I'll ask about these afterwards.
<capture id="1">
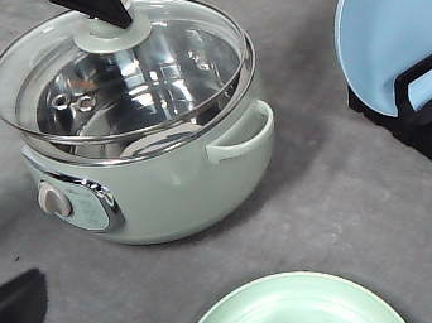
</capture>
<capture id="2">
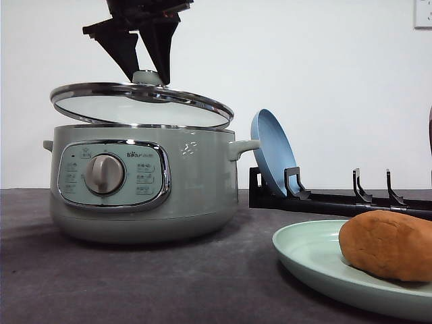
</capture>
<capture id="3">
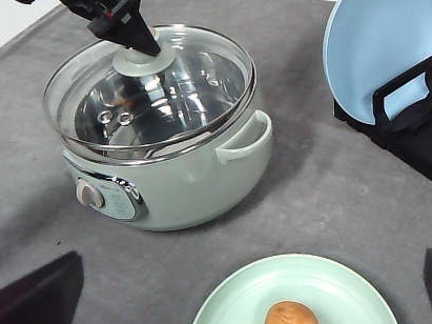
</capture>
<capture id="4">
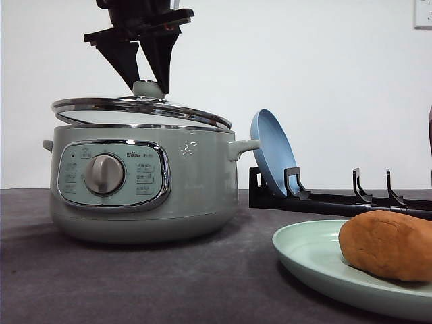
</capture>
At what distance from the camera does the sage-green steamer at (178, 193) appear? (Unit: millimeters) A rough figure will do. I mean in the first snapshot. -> 510 mm
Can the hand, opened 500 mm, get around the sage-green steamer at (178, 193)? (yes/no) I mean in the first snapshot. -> yes
